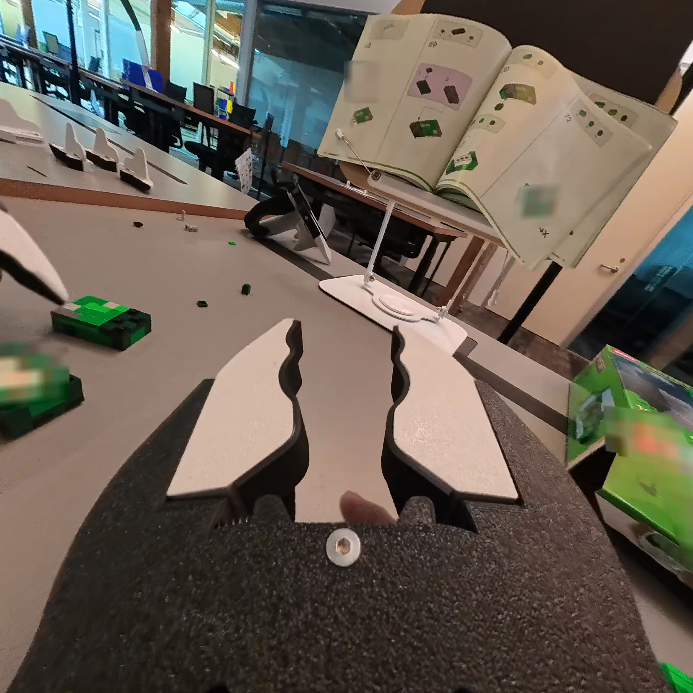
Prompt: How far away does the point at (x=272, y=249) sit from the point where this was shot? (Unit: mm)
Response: 525 mm

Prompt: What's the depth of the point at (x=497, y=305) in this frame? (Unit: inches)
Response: 139.8 in

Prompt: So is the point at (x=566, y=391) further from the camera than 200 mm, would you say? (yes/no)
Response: Yes

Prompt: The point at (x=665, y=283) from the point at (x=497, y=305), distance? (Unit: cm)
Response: 140.6 cm

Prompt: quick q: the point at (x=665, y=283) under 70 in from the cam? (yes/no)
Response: No

